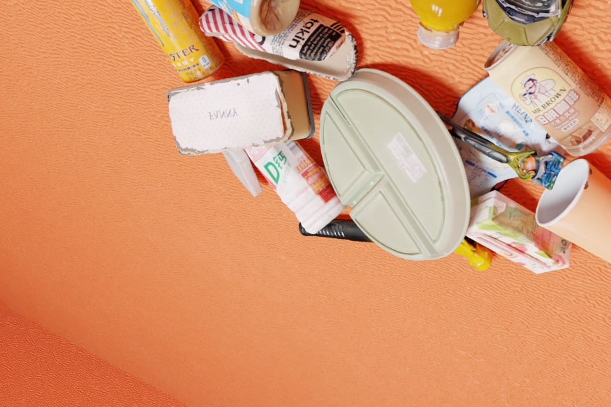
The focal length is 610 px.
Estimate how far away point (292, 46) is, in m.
0.606
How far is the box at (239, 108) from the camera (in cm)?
72.1
